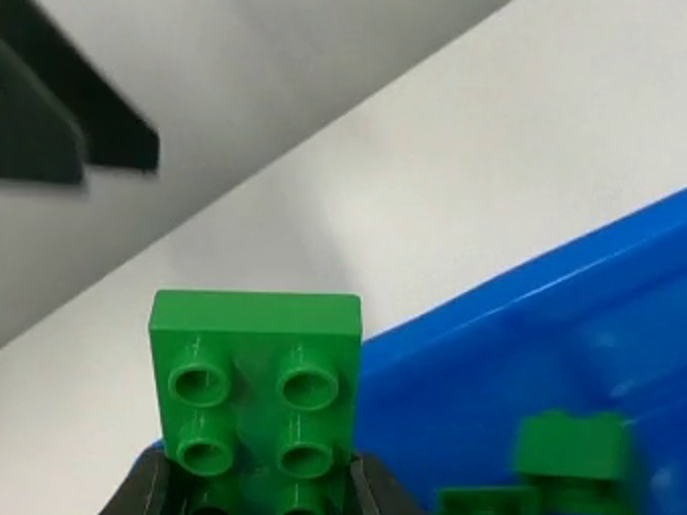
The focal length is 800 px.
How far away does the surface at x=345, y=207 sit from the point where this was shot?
about 409 millimetres
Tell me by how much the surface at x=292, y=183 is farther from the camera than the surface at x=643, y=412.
about 182 millimetres
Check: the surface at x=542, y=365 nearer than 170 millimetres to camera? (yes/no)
no
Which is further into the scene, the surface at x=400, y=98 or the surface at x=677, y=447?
the surface at x=400, y=98
